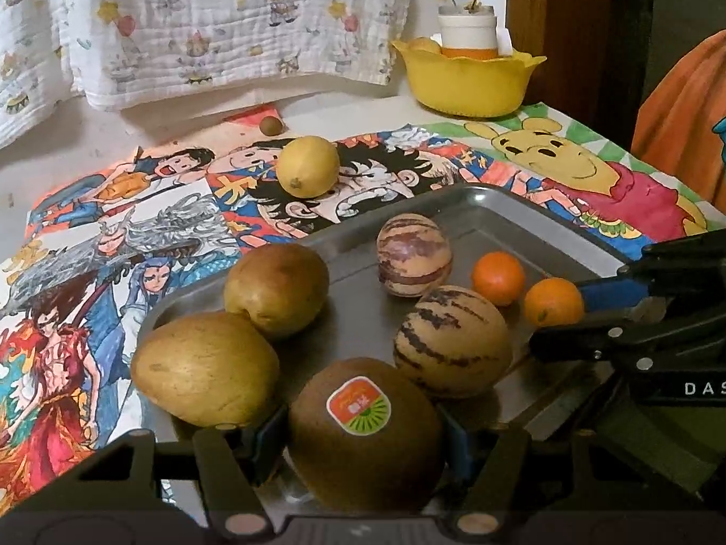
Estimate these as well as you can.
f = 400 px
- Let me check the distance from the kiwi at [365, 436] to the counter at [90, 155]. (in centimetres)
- Somewhere around 53.7 cm.
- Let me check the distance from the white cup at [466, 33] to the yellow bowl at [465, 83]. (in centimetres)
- Somewhere around 7.7 cm.
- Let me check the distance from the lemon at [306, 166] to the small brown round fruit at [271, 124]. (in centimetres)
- Somewhere around 21.1 cm.
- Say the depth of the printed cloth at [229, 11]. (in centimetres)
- Somewhere near 36.9 cm.
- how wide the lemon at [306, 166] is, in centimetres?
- The lemon at [306, 166]: about 5.7 cm.
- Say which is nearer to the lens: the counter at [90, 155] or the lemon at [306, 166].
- The nearer one is the lemon.
